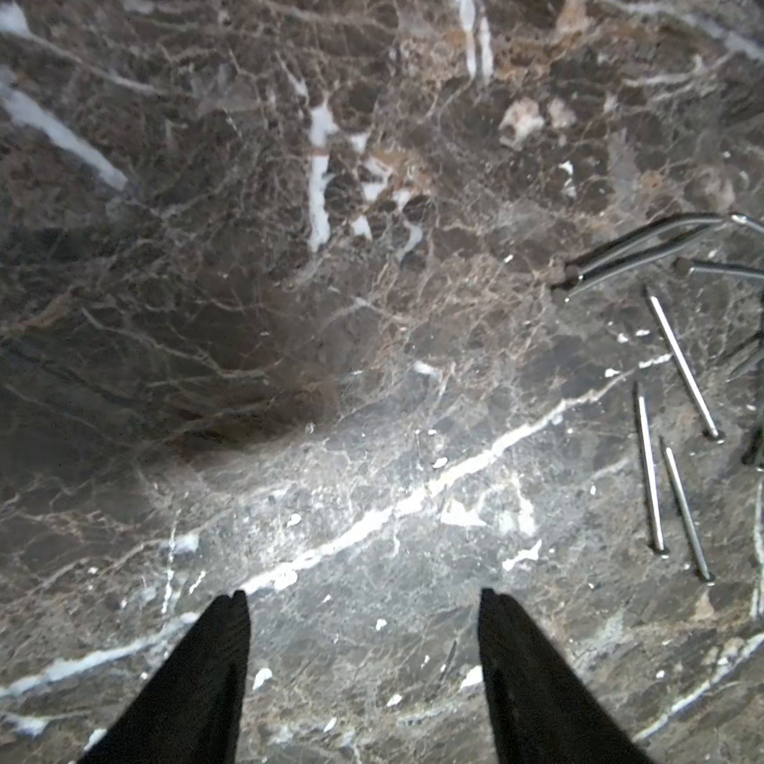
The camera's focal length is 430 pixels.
How far off are the gripper fingertips from the nail at pixel (x=714, y=433) (centimeters)? Digits only.
17.5

